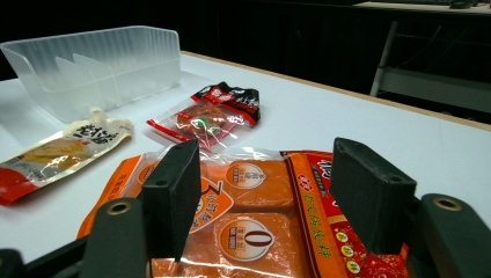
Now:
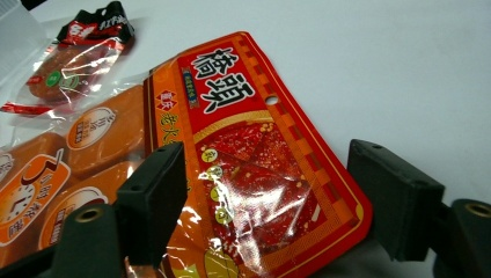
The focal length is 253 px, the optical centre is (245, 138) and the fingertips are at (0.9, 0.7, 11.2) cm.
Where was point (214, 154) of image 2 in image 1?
[345, 238]
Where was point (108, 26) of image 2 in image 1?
[244, 102]
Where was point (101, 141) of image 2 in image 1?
[256, 190]
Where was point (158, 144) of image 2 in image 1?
[304, 212]
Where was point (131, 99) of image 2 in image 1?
[277, 169]
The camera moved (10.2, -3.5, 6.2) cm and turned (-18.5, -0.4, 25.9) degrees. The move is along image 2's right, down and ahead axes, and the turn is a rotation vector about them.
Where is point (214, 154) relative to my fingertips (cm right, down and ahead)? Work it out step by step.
In image 1: (345, 238)
Lens distortion: small
Corrected for the turn = (345, 238) rotated by (18.5, 0.4, -25.9) degrees = (357, 104)
Shift in x = 357 - 214 = 143 px
Pixels from centre = 357 - 245 = 112 px
Depth = (focal length × move right - pixels from centre × move ahead) / shift = (253 × 10.2 - 112 × 6.2) / 143 = (2580.6 - 694.4) / 143 = 1886.2 / 143 = 13.2 cm
Right of the camera = (x - centre x) × depth / focal length = (214 - 245) × 13.2 / 253 = -1.6 cm
Down from the camera = (y - centre y) × depth / focal length = (154 - 138) × 13.2 / 253 = 0.8 cm
Offset = (right, down, depth) - fingertips = (-1.6, 0.8, 13.2) - (0.9, 0.7, 11.2) = (-2.5, 0.1, 2.0) cm
Would the fingertips close on that exact spot? no
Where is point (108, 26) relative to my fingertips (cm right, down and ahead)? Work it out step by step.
In image 1: (244, 102)
Lens distortion: small
Corrected for the turn = (244, 102) rotated by (18.5, 0.4, -25.9) degrees = (209, 19)
Shift in x = 209 - 108 = 101 px
Pixels from centre = 209 - 245 = -36 px
Depth = (focal length × move right - pixels from centre × move ahead) / shift = (253 × 10.2 - (-36) × 6.2) / 101 = (2580.6 - (-223.2)) / 101 = 2803.8 / 101 = 27.8 cm
Right of the camera ≈ -15.3 cm
Down from the camera ≈ -12.5 cm
Offset = (right, down, depth) - fingertips = (-15.3, -12.5, 27.8) - (0.9, 0.7, 11.2) = (-16.2, -13.2, 16.6) cm
Would the fingertips close on that exact spot? no
